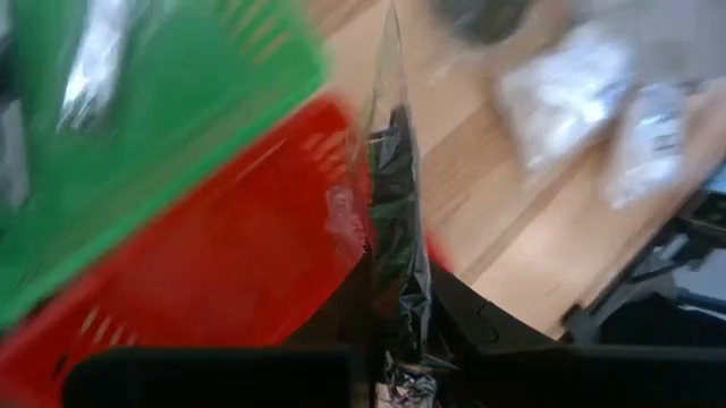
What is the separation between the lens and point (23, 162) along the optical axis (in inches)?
5.69

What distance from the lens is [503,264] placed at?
28.2 cm

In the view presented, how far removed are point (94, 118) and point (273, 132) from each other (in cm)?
8.2

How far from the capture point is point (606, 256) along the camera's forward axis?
1.103ft

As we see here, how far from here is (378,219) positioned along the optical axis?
0.267 ft

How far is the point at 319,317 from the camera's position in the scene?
0.067m

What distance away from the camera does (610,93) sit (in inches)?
9.42

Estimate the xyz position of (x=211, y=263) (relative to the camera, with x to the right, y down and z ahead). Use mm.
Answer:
(-80, 29, 192)

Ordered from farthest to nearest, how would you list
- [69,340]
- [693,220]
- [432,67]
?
[693,220], [432,67], [69,340]

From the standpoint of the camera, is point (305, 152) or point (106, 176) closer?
point (106, 176)

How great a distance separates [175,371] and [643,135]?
1.088ft

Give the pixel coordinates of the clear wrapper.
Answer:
(390,204)

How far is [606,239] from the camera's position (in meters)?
0.330

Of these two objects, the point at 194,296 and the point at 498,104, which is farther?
the point at 498,104

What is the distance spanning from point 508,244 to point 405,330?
232mm

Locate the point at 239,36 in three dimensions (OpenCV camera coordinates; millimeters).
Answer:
(-58, -79, 169)

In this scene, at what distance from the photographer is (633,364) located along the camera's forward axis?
1.37 inches

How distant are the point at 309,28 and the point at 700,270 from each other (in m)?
0.398
